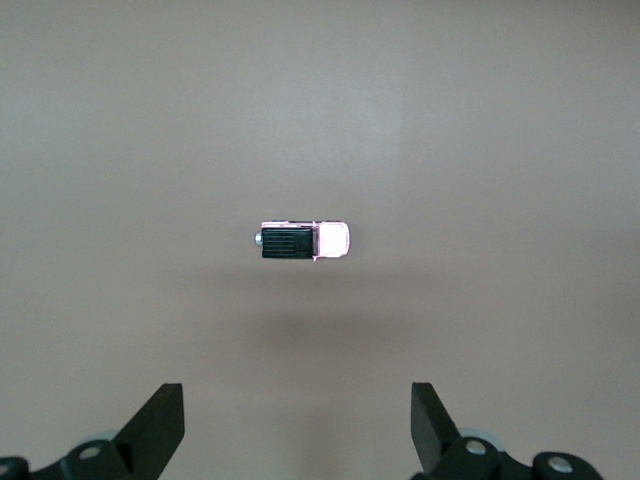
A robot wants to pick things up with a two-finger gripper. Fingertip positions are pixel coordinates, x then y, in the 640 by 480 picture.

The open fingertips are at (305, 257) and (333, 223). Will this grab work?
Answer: No

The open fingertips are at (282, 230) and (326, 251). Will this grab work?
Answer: No

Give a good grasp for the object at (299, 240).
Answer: [[302, 216], [303, 263]]

